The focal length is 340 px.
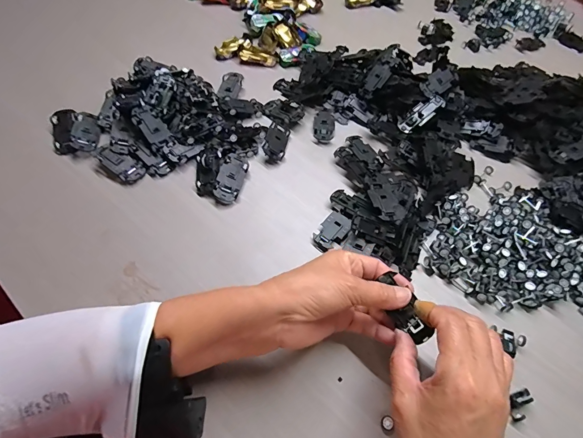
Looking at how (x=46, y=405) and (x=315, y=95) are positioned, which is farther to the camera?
(x=315, y=95)

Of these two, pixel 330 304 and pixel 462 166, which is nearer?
pixel 330 304

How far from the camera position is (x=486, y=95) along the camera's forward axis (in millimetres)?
470

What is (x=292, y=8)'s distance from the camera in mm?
616

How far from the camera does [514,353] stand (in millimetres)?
309

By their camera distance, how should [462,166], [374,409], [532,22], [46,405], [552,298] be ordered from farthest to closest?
[532,22]
[462,166]
[552,298]
[374,409]
[46,405]

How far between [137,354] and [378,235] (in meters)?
0.251

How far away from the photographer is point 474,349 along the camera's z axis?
0.226m

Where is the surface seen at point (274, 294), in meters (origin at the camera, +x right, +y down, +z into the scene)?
(-0.012, 0.057, 0.262)

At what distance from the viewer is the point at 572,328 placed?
33.2cm

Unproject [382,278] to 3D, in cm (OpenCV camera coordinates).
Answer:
(8.3, 5.4, 30.6)

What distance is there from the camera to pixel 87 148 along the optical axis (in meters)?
0.456

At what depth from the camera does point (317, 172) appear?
0.446 metres

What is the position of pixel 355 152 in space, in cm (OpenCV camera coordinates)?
(8.4, -8.7, 44.4)

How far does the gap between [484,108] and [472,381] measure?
1.268 ft

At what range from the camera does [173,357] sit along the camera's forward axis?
26.2 cm

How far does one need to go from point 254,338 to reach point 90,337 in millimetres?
118

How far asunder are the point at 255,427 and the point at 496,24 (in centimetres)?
76.3

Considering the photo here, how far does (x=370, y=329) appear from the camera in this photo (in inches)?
11.96

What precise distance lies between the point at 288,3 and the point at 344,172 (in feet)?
1.252

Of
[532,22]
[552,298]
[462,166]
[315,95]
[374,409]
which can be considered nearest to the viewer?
[374,409]

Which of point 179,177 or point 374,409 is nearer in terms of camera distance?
point 374,409

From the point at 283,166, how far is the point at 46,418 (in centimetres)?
32.9
